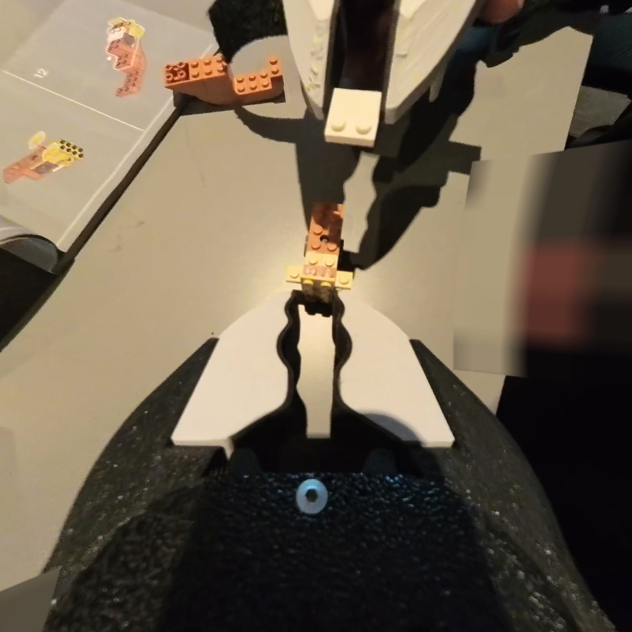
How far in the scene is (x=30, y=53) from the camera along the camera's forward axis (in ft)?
0.610

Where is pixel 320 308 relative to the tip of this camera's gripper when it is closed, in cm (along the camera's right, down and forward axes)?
(0.3, 0.7, 0.6)

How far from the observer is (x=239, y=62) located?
0.622 ft

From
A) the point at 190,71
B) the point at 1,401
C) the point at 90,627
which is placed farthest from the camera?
the point at 190,71

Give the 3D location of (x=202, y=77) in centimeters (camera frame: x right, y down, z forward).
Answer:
(-7.0, -14.7, 16.3)

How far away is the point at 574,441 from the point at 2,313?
0.321 meters

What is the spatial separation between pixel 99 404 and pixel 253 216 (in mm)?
132

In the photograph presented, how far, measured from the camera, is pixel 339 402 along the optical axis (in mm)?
71

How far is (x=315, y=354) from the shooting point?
0.143 metres

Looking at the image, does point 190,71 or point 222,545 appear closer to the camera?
point 222,545

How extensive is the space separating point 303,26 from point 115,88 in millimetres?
177

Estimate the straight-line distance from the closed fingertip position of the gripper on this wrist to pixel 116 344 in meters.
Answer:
0.111

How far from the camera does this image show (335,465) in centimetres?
13.0

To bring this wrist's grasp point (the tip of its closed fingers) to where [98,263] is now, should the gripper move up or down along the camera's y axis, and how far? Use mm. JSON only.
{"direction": "up", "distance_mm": 20}

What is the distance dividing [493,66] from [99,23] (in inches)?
11.21

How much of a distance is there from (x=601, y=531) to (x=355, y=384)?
0.604 feet

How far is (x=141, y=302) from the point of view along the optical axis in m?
0.150

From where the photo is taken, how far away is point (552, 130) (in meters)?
0.175

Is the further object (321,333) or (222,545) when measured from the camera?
(321,333)

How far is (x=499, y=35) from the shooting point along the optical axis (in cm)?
19.2

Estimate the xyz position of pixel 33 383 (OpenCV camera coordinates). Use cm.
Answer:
(-14.9, 3.6, 14.0)

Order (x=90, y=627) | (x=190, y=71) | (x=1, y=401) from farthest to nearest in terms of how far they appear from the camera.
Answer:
(x=190, y=71)
(x=1, y=401)
(x=90, y=627)

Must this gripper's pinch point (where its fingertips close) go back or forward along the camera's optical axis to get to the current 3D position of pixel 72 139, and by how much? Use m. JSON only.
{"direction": "forward", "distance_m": 0.027}

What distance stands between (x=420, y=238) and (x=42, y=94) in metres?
0.266

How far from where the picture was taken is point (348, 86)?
147mm

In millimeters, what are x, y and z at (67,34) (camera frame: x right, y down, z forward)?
(-178, -202, 190)
